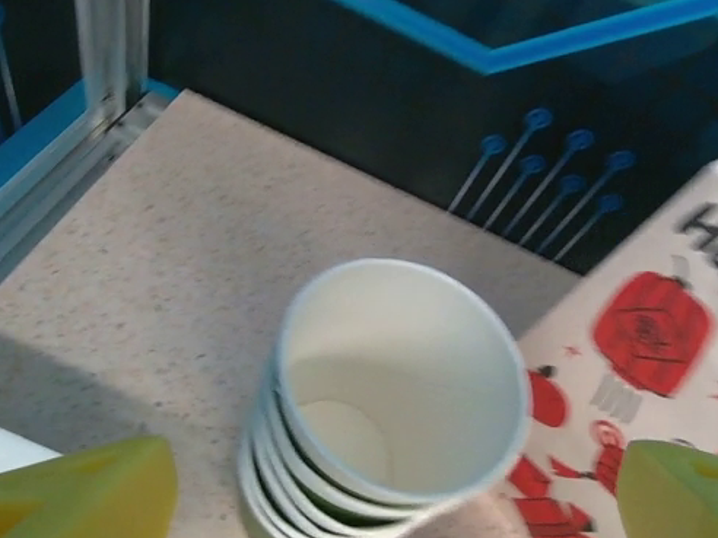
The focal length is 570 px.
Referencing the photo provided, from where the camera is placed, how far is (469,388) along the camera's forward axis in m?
0.22

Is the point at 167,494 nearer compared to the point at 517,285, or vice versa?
the point at 167,494

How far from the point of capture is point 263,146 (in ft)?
1.64

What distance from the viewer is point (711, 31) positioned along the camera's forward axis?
1.143ft

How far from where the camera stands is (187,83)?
1.675 feet

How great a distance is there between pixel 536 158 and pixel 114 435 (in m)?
0.36

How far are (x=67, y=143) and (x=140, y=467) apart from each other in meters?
0.44

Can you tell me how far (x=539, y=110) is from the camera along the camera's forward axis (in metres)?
0.42

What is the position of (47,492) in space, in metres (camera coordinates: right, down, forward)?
(-0.039, 0.028, 0.074)

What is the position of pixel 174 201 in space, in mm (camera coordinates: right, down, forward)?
(-139, -51, 437)

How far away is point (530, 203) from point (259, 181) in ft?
0.77

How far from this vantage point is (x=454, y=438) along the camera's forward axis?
22.9 centimetres

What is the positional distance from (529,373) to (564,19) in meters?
0.24

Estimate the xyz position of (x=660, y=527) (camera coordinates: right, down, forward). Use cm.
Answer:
(4.3, 3.7, 7.8)

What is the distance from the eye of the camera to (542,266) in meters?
0.52

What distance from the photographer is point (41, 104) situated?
454mm

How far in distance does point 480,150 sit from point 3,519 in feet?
1.44

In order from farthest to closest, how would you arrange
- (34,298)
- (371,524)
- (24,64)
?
(24,64)
(34,298)
(371,524)

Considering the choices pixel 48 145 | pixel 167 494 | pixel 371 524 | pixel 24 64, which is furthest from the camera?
pixel 48 145

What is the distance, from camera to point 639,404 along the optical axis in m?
0.26

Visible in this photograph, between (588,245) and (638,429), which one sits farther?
(588,245)

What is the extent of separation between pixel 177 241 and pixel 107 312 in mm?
73

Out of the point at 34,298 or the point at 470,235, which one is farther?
the point at 470,235
